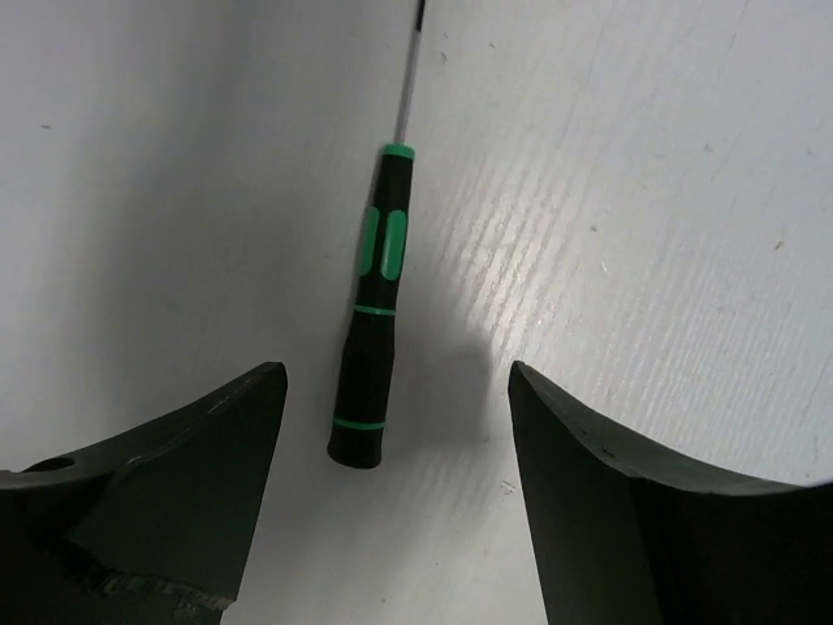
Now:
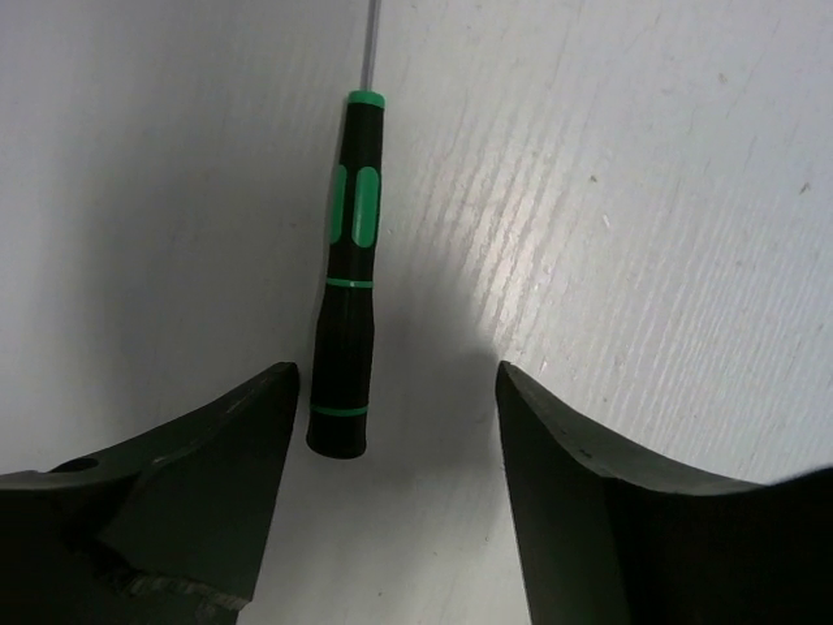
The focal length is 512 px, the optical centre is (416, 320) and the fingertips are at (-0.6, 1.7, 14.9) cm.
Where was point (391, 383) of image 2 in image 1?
[406, 402]
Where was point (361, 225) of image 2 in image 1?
[388, 260]
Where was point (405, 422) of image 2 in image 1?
[416, 438]
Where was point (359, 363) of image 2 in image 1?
[380, 383]
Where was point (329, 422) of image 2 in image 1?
[350, 434]
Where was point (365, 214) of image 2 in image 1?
[392, 250]
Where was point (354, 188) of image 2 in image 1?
[385, 227]
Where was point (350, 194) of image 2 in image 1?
[381, 233]
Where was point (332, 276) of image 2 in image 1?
[360, 304]
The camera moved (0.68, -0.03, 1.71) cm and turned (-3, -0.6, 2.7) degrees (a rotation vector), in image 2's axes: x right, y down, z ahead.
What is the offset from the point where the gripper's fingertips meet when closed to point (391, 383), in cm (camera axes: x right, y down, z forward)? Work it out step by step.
Match in image 1: (406, 402)
Lens distortion: small
Without the rotation = (406, 402) rotated by (3, 0.6, -2.7) degrees = (415, 375)
Disparity in x = 415 - 391 = 24 px
Pixels from centre = 415 - 416 = -1 px
Depth = (focal length × move right - pixels from centre × move ahead) / disparity = (512 × 0.68 - (-1) × 1.71) / 24 = (348.16 - (-1.71)) / 24 = 349.87 / 24 = 14.6 cm
Right of the camera = (x - centre x) × depth / focal length = (391 - 416) × 14.6 / 512 = -0.7 cm
Down from the camera = (y - centre y) × depth / focal length = (383 - 320) × 14.6 / 512 = 1.8 cm
From the fingertips = (right, down, depth) - fingertips = (-0.7, 1.8, 14.6) - (-0.6, 1.7, 14.9) = (-0.1, 0.1, -0.3) cm
Between the fingers? yes
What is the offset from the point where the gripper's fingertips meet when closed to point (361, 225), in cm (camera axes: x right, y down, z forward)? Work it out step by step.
Match in image 1: (388, 260)
Lens distortion: small
Without the rotation = (388, 260) rotated by (3, 0.6, -2.7) degrees = (390, 234)
Disparity in x = 390 - 361 = 29 px
Pixels from centre = 390 - 416 = -26 px
Depth = (focal length × move right - pixels from centre × move ahead) / disparity = (512 × 0.68 - (-26) × 1.71) / 29 = (348.16 - (-44.46)) / 29 = 392.62 / 29 = 13.5 cm
Right of the camera = (x - centre x) × depth / focal length = (361 - 416) × 13.5 / 512 = -1.5 cm
Down from the camera = (y - centre y) × depth / focal length = (225 - 320) × 13.5 / 512 = -2.5 cm
From the fingertips = (right, down, depth) - fingertips = (-1.5, -2.5, 13.5) - (-0.6, 1.7, 14.9) = (-0.9, -4.2, -1.4) cm
Between the fingers? no
